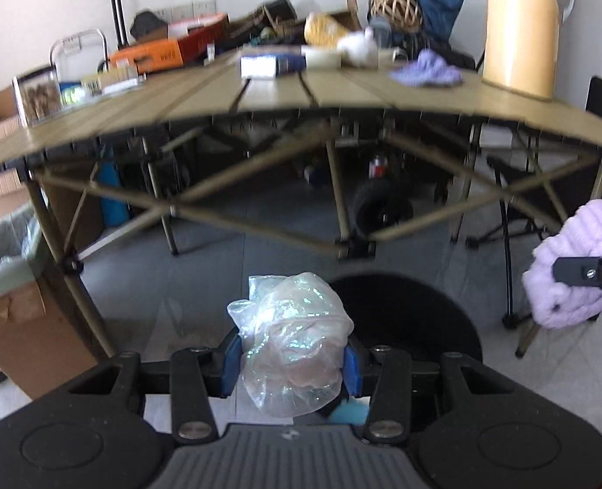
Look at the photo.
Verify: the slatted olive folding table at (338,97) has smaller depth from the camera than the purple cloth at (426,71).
Yes.
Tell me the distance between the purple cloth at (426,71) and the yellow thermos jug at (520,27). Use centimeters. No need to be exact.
About 22 cm.
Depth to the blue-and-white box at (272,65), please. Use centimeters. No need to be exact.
About 35 cm.
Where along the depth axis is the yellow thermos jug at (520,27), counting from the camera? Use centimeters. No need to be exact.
About 35 cm.
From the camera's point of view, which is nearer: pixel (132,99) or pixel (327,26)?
Pixel (132,99).
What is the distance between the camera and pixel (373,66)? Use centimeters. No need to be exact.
About 43 cm.
